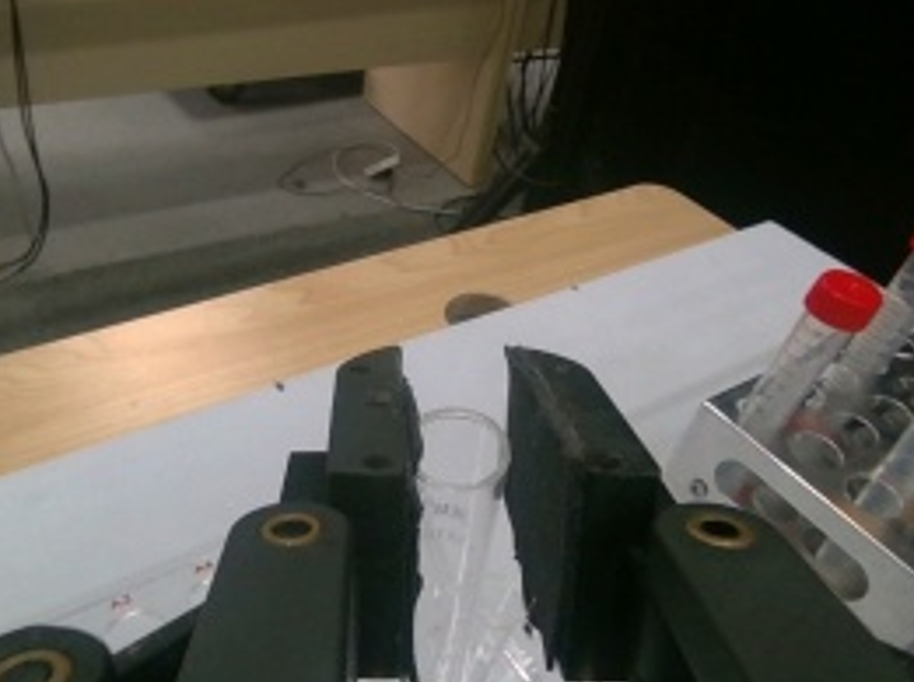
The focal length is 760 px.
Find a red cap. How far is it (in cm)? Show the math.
Location: (845, 299)
Edge pixels: (813, 283), (872, 313)
Apparent size = sqrt((872 - 813)^2 + (313 - 283)^2) = 66 px
Real size ≈ 2.0 cm
Depth = focal length * real size / apparent size = 760 * 2.0 / 66 = 23.0 cm
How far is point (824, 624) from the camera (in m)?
0.059
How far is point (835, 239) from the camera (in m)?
1.052
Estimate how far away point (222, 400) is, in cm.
39.5
